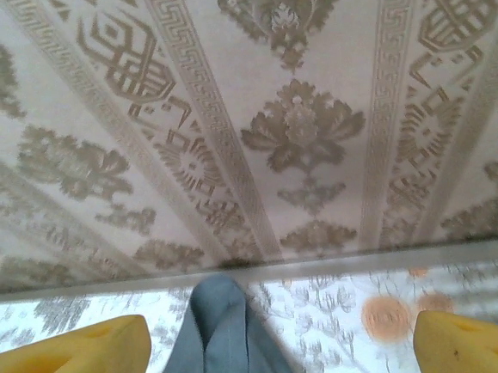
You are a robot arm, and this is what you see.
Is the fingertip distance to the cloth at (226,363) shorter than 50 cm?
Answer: Yes.
